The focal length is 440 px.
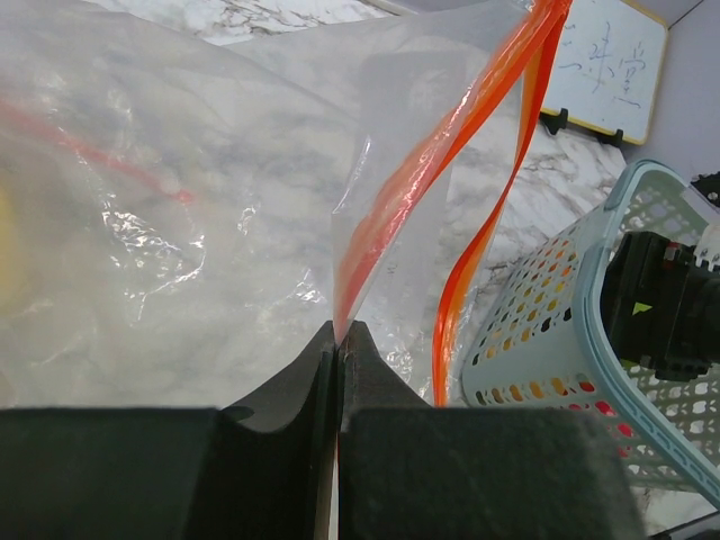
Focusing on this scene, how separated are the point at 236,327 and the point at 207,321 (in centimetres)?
2.3

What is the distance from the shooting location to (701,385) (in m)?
0.417

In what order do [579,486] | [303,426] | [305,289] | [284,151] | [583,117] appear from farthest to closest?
[583,117] → [284,151] → [305,289] → [303,426] → [579,486]

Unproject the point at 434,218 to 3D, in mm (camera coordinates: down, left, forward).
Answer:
(-65, -80, 503)

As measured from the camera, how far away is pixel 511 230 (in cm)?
56.0

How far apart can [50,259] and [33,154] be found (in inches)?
3.47

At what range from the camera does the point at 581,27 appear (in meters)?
0.679

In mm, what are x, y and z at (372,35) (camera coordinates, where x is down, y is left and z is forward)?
(-321, -12, 585)

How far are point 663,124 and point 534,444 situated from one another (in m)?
0.962

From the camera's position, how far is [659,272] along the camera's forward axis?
31.2cm

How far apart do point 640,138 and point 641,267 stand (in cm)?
62.6

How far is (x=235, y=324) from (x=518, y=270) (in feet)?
1.056

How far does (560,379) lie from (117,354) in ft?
1.022

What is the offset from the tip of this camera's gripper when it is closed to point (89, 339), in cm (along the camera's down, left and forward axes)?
(2.5, 18.1, 15.0)

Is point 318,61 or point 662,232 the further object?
point 318,61

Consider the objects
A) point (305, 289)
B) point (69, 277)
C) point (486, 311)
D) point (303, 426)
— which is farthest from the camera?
point (486, 311)

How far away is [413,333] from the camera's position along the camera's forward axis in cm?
42.7

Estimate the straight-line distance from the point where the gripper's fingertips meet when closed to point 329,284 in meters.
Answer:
0.256

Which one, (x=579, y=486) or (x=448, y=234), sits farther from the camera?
(x=448, y=234)

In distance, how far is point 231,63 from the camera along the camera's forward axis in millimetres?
455

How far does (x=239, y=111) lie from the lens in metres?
0.435

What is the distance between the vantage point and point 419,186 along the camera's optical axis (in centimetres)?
14.0

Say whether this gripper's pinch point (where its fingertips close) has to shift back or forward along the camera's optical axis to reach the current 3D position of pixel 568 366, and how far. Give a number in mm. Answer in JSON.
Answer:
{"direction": "forward", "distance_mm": 152}

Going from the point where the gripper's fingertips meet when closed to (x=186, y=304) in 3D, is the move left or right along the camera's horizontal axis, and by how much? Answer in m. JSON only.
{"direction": "left", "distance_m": 0.130}

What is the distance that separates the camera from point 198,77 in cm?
42.9

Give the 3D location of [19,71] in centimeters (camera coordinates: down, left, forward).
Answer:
(-16.4, 27.6, 35.0)

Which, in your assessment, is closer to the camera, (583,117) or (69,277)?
(69,277)
